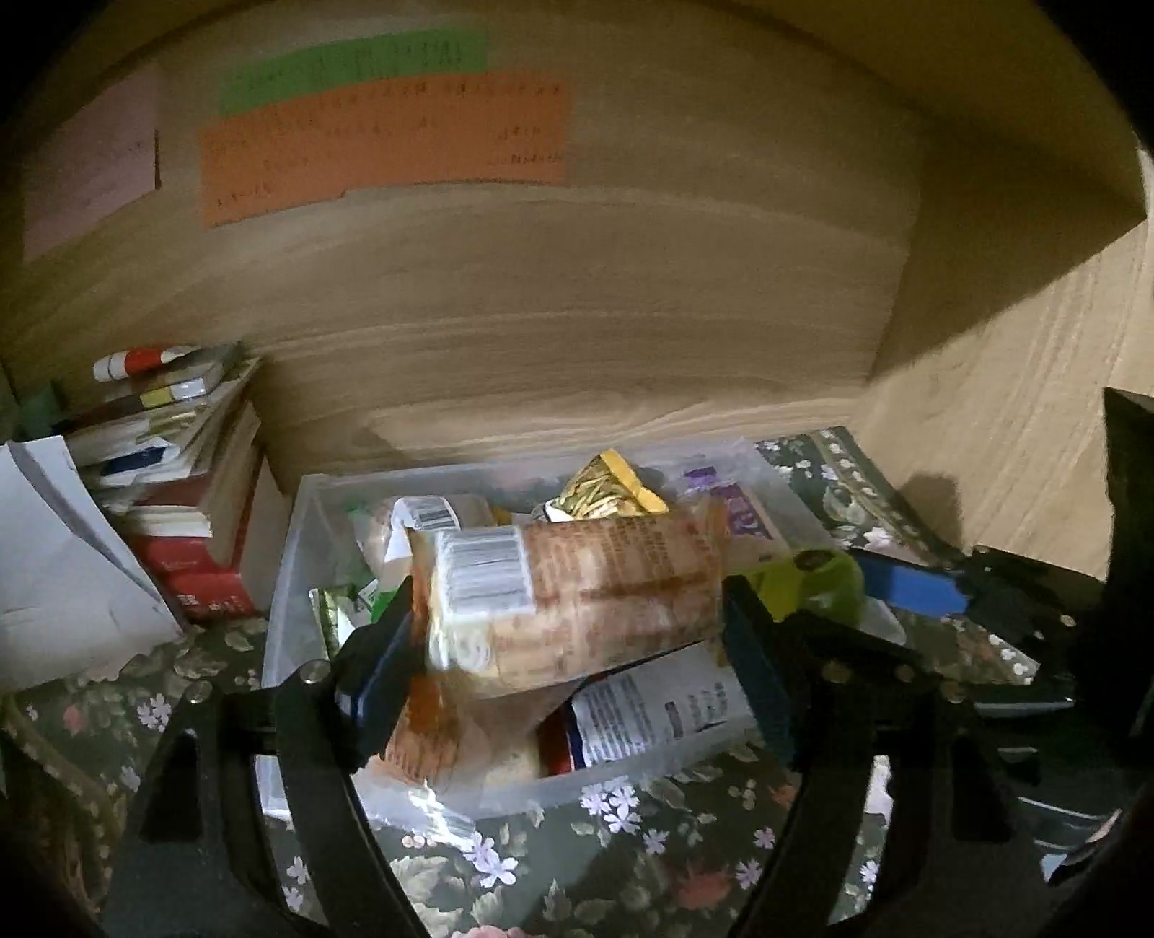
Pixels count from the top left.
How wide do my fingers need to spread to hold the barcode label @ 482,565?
approximately 0.8 in
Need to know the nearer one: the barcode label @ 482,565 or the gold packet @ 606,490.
the barcode label
